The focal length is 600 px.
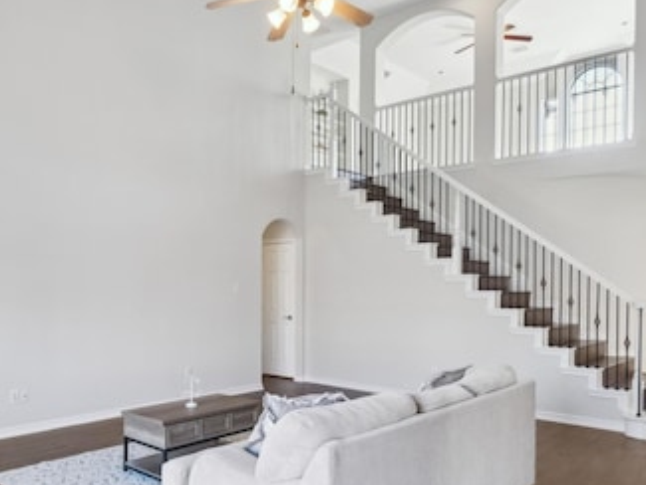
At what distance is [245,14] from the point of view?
8.07 metres

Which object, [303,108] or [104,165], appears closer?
[104,165]

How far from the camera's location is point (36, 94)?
5.52 m

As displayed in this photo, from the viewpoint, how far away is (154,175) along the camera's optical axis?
6.66 metres

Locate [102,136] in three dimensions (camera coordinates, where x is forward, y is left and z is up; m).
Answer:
(6.11, 2.32, 1.11)

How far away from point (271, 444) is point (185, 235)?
4.80m

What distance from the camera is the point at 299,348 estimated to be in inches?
341

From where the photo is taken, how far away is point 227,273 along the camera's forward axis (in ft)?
24.9

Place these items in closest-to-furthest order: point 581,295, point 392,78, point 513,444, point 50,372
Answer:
point 513,444 < point 50,372 < point 581,295 < point 392,78

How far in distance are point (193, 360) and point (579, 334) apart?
15.1 ft

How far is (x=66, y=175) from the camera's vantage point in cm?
574

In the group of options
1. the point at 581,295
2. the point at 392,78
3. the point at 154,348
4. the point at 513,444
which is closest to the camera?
the point at 513,444

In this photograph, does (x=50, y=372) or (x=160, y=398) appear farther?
(x=160, y=398)

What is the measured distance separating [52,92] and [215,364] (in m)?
3.69

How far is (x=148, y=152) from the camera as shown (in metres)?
6.61

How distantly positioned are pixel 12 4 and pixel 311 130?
4574 millimetres

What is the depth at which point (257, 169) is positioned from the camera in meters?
8.09

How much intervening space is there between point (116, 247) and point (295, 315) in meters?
3.25

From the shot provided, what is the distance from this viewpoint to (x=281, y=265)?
8932 millimetres

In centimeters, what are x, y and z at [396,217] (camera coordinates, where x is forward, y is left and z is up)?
(794, -89, 30)

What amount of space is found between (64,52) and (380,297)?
15.5ft

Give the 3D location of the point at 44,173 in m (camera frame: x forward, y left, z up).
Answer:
(5.55, 2.70, 0.66)
